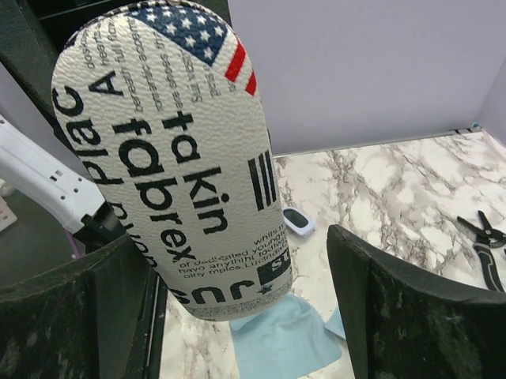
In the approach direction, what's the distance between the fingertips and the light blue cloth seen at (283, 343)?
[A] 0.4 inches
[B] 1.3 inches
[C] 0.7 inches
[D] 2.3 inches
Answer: [B]
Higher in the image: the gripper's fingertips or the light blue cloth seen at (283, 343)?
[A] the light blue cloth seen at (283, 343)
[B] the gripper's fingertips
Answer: [B]
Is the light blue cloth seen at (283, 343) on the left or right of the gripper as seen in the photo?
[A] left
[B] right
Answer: [B]
